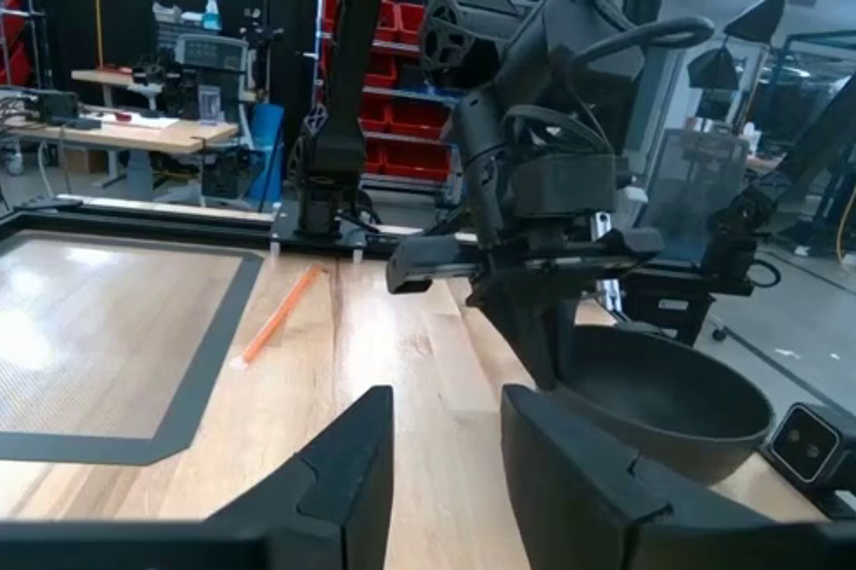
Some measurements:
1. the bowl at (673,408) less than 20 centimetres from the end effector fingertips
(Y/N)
N
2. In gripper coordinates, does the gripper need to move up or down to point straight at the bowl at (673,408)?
down
